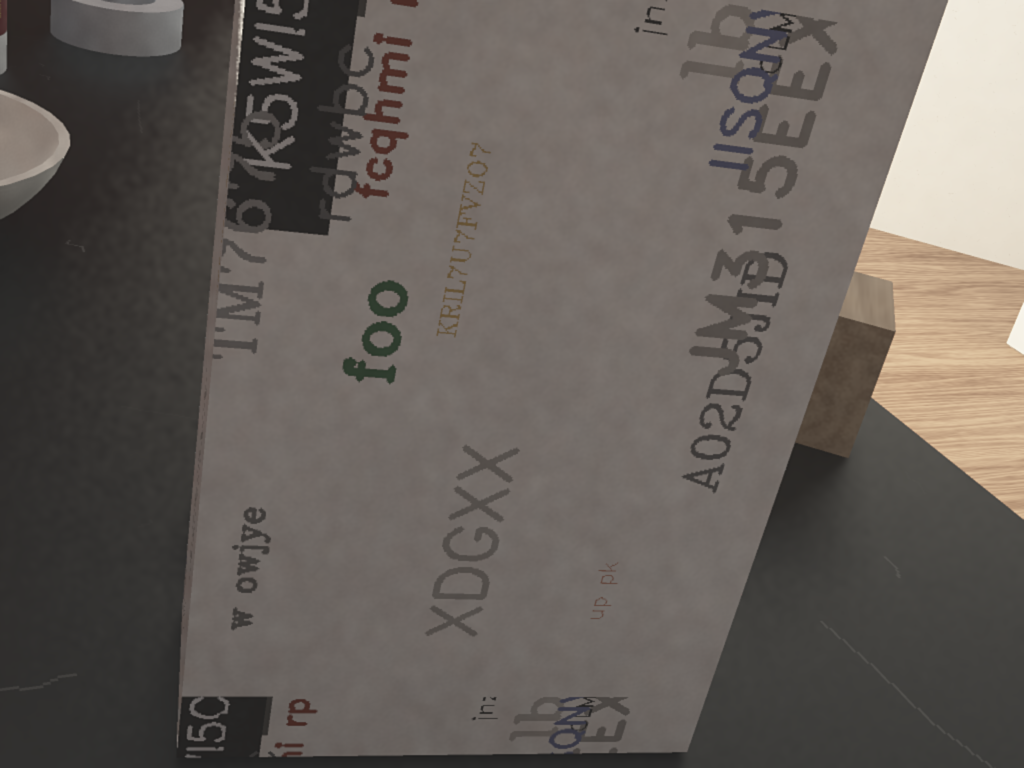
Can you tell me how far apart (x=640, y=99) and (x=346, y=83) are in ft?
0.122

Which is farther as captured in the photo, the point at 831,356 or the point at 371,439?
the point at 831,356

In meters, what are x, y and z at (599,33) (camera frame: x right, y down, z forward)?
(0.011, -0.043, 0.151)

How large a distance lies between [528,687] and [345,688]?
0.030 metres

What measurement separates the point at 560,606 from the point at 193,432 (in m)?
0.119

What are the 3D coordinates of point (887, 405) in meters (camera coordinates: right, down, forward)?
(0.609, 0.035, 1.999)

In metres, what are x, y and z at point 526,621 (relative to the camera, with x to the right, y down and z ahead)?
(0.002, 0.038, 0.195)

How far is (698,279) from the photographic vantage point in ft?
0.561

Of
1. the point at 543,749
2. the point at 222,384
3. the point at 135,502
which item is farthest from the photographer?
the point at 135,502

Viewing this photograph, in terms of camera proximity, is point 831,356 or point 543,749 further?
point 831,356

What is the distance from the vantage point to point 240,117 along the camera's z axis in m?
0.147

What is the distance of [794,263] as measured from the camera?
173mm

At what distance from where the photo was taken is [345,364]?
166 millimetres

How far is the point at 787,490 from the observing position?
30.9cm

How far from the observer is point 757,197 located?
166 mm

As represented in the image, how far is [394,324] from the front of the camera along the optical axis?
165mm

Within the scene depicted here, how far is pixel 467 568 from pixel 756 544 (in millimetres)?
47

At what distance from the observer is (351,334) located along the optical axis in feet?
0.539

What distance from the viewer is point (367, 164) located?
0.153 meters

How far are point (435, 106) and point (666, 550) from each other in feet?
0.267

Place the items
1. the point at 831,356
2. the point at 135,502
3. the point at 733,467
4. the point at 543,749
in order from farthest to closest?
the point at 831,356 > the point at 135,502 > the point at 543,749 > the point at 733,467

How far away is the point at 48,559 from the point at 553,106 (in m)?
0.138
